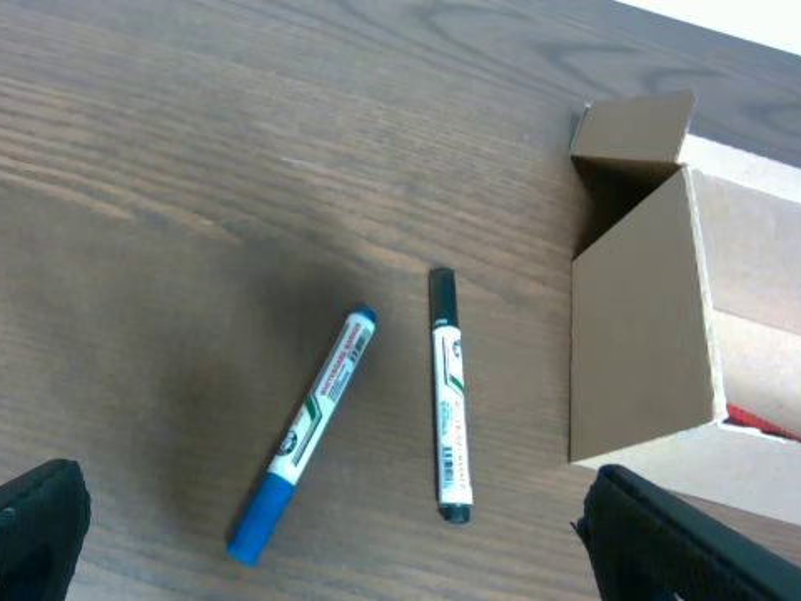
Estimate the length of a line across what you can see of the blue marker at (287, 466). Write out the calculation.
Actual size ≈ 13.7 cm
Endpoints: (239, 560), (368, 309)
Apparent size = √((368 − 239)² + (560 − 309)²) = 282 px
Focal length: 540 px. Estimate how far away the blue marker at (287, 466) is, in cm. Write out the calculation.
Distance from the camera = focal length × actual size / apparent size = 540 × 13.7 / 282 = 26.2 cm
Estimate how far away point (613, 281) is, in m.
0.307
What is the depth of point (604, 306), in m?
0.307
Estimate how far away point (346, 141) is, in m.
0.366
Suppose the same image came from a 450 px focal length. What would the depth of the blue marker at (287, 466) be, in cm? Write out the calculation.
Distance from the camera = focal length × actual size / apparent size = 450 × 13.7 / 282 = 21.9 cm
